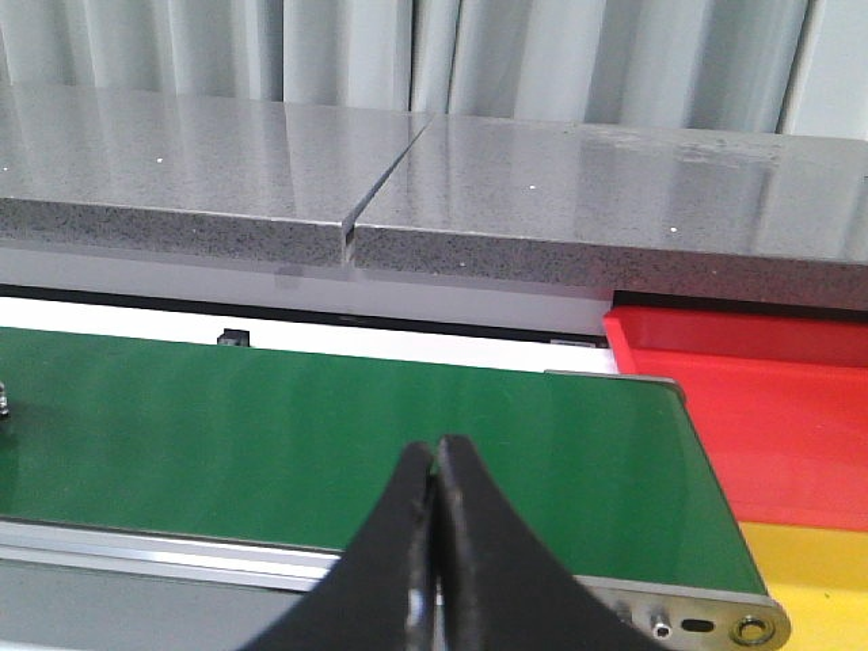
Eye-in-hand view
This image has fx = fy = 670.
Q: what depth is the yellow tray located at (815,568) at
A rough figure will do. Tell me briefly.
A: About 338 mm.
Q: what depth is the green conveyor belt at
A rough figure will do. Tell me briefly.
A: About 313 mm.
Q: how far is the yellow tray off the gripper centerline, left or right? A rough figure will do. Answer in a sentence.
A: It comes to 189 mm right.
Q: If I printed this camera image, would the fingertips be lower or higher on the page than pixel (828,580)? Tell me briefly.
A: The fingertips are higher in the camera image.
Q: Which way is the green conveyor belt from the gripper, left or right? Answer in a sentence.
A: The answer is left.
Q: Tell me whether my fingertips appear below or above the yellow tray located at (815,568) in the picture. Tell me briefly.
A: The fingertips appear above the yellow tray located at (815,568) in the picture.
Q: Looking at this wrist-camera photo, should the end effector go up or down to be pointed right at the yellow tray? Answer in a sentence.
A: Move down in the image.
